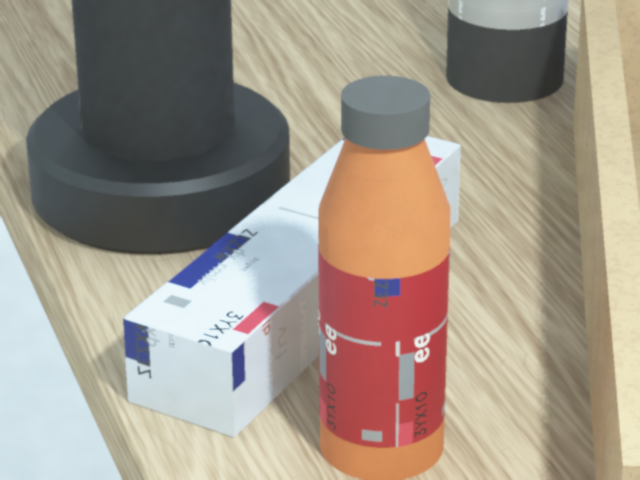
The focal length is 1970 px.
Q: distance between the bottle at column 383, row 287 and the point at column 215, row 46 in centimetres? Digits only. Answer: 21.0
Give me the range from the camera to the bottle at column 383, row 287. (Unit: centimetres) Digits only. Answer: 66.9
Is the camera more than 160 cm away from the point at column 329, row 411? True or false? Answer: False
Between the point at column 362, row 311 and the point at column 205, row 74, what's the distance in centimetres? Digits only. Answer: 20.3
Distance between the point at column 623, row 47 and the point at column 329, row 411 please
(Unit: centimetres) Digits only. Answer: 29.6
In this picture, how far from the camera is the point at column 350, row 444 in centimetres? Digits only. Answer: 70.6
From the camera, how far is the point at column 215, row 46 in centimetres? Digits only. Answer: 84.1
